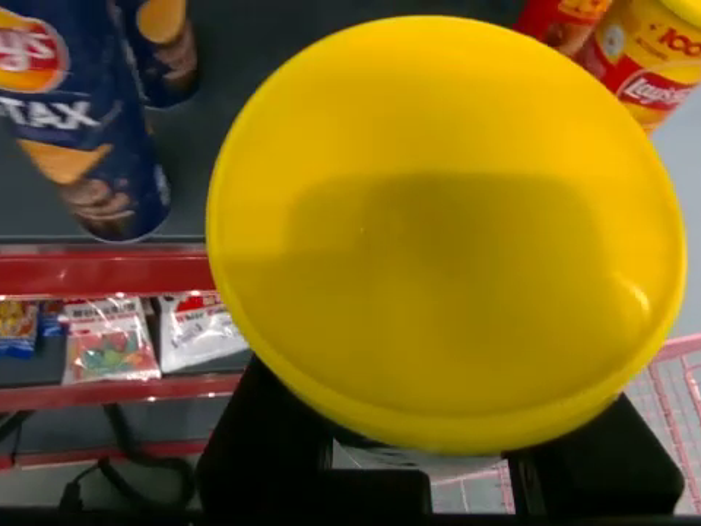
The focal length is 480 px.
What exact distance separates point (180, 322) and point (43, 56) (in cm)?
56.1

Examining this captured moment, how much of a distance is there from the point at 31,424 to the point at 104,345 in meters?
0.496

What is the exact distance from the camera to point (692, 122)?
1.978 meters

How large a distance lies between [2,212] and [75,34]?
204 mm

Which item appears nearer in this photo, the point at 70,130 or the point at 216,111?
the point at 70,130

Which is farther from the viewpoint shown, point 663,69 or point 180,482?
point 180,482

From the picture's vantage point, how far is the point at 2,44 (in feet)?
0.661

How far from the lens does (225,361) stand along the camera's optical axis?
0.734 meters

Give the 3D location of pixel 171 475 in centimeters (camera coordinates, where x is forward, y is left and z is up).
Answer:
(106.8, 38.9, -46.6)

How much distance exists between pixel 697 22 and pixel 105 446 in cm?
116.3

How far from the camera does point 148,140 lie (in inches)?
11.78

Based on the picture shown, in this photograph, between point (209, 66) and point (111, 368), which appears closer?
point (209, 66)

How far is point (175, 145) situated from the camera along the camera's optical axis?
1.296 ft

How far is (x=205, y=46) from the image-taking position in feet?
1.488

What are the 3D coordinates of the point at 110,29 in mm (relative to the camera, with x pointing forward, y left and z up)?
(230, 112, 109)

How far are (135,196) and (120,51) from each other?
0.094 metres

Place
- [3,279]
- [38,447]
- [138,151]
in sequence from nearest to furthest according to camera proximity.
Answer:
[138,151], [3,279], [38,447]

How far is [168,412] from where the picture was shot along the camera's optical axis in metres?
1.067

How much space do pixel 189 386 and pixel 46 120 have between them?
565mm

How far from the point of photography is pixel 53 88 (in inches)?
8.73

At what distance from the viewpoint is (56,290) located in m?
0.362

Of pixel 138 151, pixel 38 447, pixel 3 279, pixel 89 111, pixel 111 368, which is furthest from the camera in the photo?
pixel 38 447

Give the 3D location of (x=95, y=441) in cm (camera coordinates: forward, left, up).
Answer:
(103.0, 53.1, -37.6)
